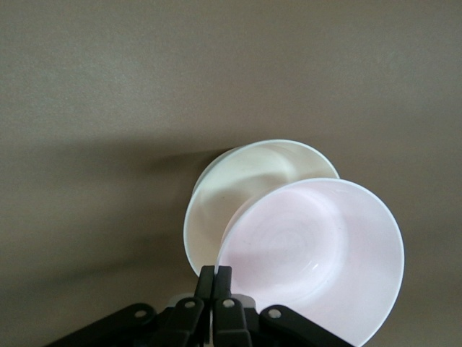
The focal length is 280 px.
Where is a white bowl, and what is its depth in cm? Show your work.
Pixel: (239, 192)
Endpoints: (183, 233), (309, 146)
Apparent size = √((309 − 183)² + (233 − 146)²) = 153 px
Real size ≈ 12.1 cm
Depth = focal length × real size ÷ apparent size = 280 × 12.1 ÷ 153 = 22.1 cm
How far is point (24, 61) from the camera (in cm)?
16.8
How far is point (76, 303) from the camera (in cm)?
20.7
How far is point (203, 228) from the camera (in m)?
0.219
